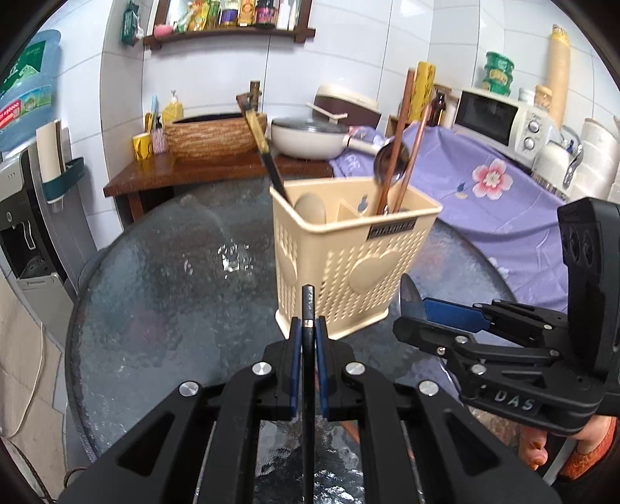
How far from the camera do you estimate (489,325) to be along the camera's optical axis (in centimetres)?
14.1

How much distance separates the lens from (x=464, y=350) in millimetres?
100

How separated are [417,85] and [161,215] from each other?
127.0 cm

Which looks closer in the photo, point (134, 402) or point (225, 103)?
point (134, 402)

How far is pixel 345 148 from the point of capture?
0.77m

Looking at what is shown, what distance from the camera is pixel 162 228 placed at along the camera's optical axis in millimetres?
392

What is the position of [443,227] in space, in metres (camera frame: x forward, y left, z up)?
(0.518, -0.331, 0.086)

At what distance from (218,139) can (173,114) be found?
0.44 meters

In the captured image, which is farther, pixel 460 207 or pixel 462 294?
pixel 460 207

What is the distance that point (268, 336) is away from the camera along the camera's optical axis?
0.25 m

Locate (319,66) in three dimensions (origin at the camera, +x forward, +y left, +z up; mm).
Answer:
(860, -48, 950)

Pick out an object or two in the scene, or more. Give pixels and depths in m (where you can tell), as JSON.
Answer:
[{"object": "black chopstick", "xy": [309, 306], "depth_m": 0.122}, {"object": "glass table", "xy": [162, 294]}, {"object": "cream holder", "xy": [348, 248], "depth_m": 0.162}]

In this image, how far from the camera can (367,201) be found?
23.6 cm

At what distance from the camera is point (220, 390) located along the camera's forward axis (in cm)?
6.8

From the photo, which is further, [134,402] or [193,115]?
[193,115]

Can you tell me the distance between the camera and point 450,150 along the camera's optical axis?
77.5cm

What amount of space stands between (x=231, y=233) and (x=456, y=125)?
1.07m

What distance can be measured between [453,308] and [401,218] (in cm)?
8.2
